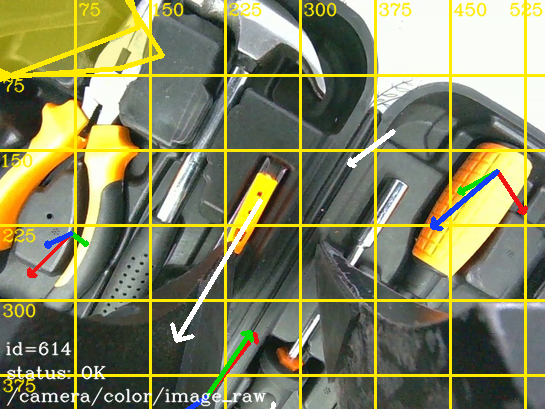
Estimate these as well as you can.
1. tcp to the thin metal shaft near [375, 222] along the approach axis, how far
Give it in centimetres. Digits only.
1.1
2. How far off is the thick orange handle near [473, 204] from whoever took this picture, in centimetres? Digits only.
14.6
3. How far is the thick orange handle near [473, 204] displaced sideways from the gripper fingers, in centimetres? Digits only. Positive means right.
+8.8
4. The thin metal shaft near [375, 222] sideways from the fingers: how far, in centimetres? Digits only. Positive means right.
+4.6
